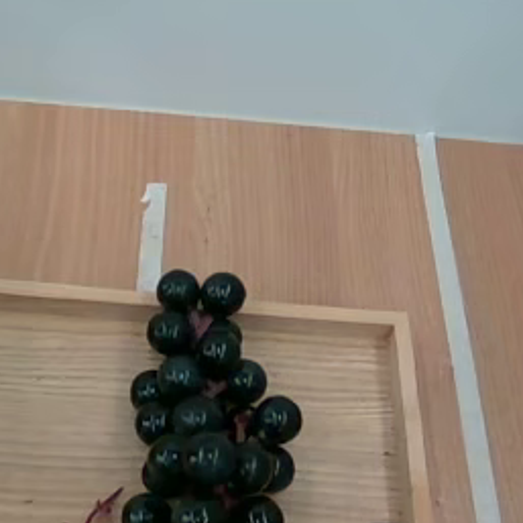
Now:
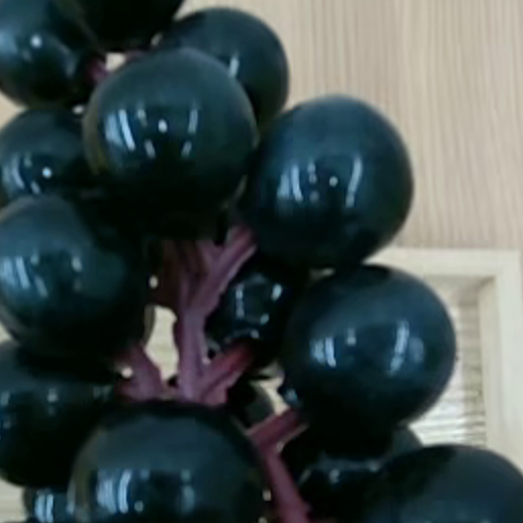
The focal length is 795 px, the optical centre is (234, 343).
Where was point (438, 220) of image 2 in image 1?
[361, 301]
